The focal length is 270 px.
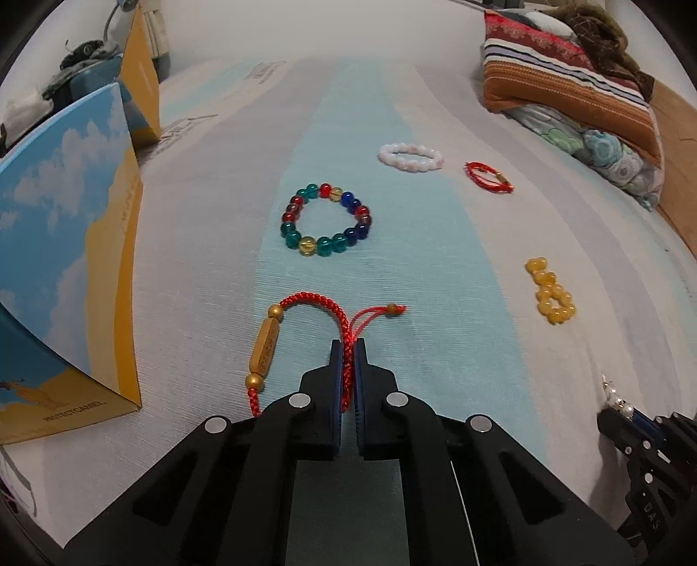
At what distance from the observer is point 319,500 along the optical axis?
82 mm

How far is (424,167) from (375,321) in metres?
0.183

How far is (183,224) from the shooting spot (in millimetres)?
168

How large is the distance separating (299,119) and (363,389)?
38.4 cm

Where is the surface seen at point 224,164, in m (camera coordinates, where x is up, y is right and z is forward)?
(0.121, -0.121, 0.228)

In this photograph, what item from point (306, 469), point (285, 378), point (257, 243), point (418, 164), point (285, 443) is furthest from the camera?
point (418, 164)

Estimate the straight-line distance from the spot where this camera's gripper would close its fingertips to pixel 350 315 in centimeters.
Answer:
2.1

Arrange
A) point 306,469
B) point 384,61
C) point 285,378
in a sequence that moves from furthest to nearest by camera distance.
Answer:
point 384,61 → point 285,378 → point 306,469

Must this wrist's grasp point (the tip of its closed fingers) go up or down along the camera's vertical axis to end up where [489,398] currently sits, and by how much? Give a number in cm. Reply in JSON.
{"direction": "down", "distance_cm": 2.1}

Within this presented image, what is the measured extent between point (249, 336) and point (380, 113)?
0.428 metres

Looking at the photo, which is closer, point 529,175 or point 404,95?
point 529,175

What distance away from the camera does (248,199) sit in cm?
18.8

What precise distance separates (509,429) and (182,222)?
24.6 cm

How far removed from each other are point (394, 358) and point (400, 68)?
3.405ft

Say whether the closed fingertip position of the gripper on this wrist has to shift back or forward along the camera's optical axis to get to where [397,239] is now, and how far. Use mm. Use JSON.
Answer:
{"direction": "forward", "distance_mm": 41}

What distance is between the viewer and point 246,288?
0.454 ft

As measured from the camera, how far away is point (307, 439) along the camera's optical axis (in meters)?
0.064

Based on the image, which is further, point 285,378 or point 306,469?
point 285,378

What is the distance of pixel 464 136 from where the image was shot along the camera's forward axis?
1.201 feet

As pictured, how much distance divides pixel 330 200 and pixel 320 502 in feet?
0.607

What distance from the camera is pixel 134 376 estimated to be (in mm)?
98

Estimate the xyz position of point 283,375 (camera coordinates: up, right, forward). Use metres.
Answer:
(-0.039, -0.028, 0.112)

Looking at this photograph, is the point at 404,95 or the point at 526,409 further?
the point at 404,95

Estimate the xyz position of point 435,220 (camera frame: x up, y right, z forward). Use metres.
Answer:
(0.050, 0.067, 0.190)

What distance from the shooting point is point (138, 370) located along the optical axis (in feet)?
0.340

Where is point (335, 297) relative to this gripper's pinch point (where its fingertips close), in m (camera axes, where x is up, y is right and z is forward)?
(0.029, -0.005, 0.009)

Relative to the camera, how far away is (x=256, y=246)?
158mm
